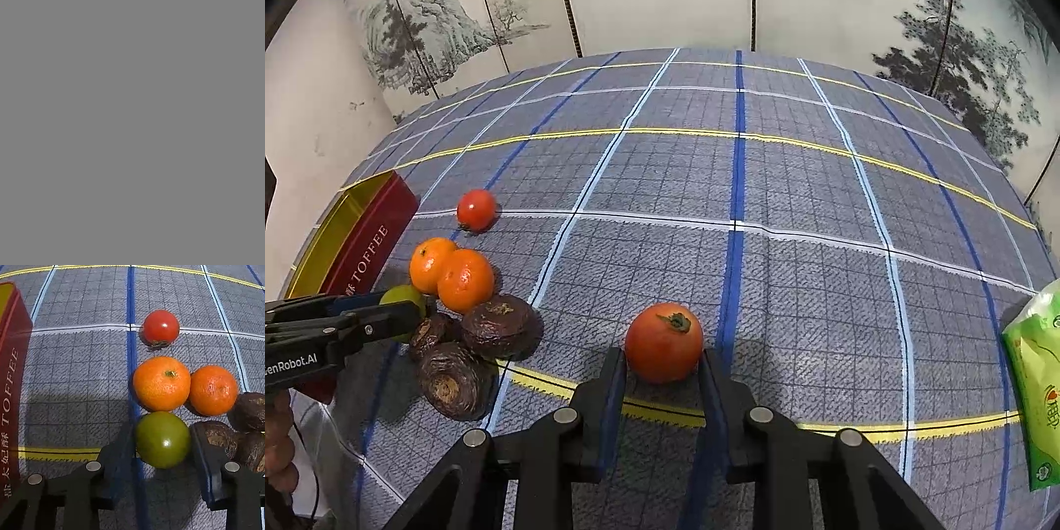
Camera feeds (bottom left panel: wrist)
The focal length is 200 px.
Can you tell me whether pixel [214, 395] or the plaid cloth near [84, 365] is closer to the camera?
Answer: In the comparison between pixel [214, 395] and the plaid cloth near [84, 365], the closer to the camera is pixel [214, 395].
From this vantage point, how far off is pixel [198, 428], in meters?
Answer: Along the camera's viewing axis, pixel [198, 428] is 0.108 meters out.
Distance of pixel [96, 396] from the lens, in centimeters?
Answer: Looking through the camera, pixel [96, 396] is about 14.9 centimeters away.
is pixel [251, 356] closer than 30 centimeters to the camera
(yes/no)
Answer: yes
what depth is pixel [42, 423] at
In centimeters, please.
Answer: Pixel [42, 423] has a depth from the camera of 14.0 centimeters.
